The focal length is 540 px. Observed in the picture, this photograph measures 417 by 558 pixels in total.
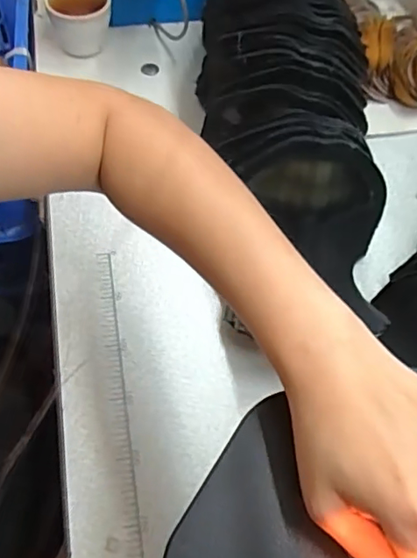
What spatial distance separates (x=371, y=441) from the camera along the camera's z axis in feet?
0.78

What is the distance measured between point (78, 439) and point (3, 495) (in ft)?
0.30

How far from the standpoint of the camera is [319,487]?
0.805ft

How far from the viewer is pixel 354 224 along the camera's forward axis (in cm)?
50.9

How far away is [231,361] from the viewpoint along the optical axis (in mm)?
495

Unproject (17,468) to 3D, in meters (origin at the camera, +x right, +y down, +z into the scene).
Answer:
(-0.171, 0.169, 0.485)

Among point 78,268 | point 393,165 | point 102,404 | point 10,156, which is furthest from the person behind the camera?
point 393,165

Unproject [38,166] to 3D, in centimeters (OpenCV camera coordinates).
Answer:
(-10.8, -7.2, 33.8)

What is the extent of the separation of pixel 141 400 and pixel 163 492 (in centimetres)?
7.7

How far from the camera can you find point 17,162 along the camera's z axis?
333 mm

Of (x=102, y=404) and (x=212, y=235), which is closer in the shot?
(x=212, y=235)

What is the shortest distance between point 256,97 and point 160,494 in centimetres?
34.4

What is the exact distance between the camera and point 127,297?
1.711 feet

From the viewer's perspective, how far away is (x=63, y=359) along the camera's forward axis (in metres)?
0.48

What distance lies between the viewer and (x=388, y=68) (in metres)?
0.68

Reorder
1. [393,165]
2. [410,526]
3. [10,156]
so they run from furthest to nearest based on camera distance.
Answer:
[393,165], [10,156], [410,526]

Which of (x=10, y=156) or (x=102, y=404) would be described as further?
(x=102, y=404)

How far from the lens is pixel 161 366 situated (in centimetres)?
48.9

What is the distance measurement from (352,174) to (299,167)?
5.0cm

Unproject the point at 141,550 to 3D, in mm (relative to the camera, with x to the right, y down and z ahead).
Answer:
(-51, 204, 413)

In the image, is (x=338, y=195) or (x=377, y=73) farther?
(x=377, y=73)

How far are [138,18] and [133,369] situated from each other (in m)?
0.51

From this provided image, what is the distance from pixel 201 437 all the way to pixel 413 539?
0.26 metres
